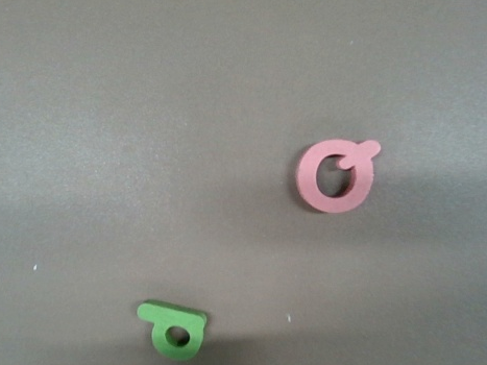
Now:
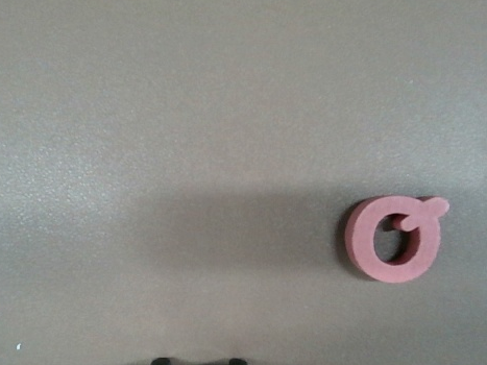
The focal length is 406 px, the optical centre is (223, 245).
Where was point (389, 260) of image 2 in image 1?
[333, 195]
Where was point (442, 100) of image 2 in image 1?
[379, 57]
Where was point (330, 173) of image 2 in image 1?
[282, 122]
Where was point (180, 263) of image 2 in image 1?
[161, 199]
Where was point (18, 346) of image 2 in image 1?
[36, 267]
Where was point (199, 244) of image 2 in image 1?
[176, 183]
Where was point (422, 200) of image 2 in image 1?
[358, 143]
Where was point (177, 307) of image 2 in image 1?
[160, 235]
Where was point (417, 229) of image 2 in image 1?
[353, 168]
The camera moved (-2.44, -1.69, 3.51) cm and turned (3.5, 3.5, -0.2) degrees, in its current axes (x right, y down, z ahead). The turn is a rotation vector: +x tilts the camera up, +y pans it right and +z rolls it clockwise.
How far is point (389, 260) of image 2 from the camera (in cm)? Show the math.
Match in image 1: (333, 195)
Lens distortion: small
Without the rotation = (333, 195) rotated by (-3.5, -3.5, 0.2) degrees = (306, 221)
Shift in x = 306 - 389 = -83 px
Pixels from centre = 306 - 223 = 83 px
Depth = (focal length * move right - pixels from centre * move ahead) / shift = (406 * (-2.44) - 83 * 3.51) / (-83) = (-990.64 - 291.33) / (-83) = -1281.97 / (-83) = 15.4 cm
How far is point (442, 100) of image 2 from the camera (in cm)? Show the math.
Match in image 1: (379, 57)
Lens distortion: small
Without the rotation = (379, 57) rotated by (-3.5, -3.5, 0.2) degrees = (348, 90)
Shift in x = 348 - 442 = -94 px
Pixels from centre = 348 - 223 = 125 px
Depth = (focal length * move right - pixels from centre * move ahead) / shift = (406 * (-2.44) - 125 * 3.51) / (-94) = (-990.64 - 438.75) / (-94) = -1429.39 / (-94) = 15.2 cm
